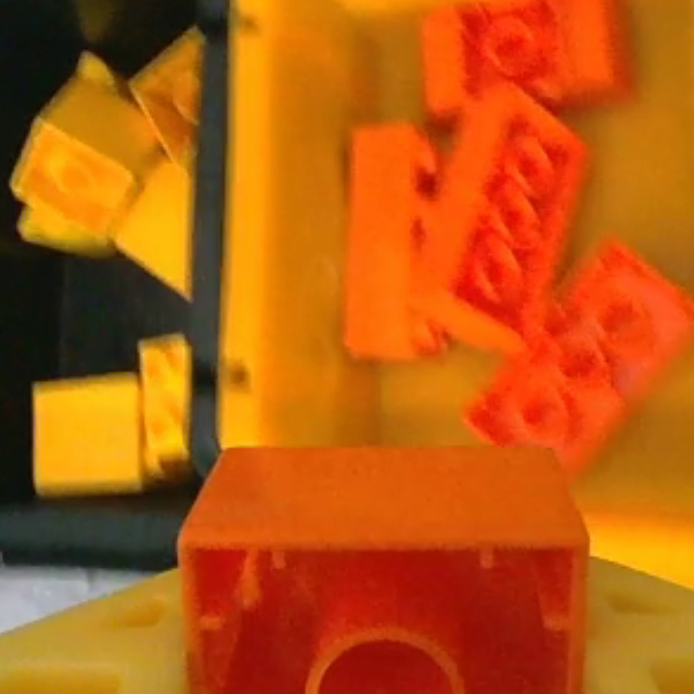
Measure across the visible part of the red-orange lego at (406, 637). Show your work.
Real size ~ 2.9 cm
Endpoints: (185, 637), (581, 637)
Size in the image = 581 - 185 = 396 px
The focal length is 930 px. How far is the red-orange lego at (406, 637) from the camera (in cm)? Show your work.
Distance from the camera = focal length * real size / size in the image = 930 * 2.9 / 396 = 6.8 cm
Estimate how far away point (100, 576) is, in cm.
31.1
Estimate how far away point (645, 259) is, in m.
0.26
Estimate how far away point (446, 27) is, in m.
0.27
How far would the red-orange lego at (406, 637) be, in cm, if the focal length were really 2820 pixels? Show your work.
Distance from the camera = focal length * real size / size in the image = 2820 * 2.9 / 396 = 20.7 cm
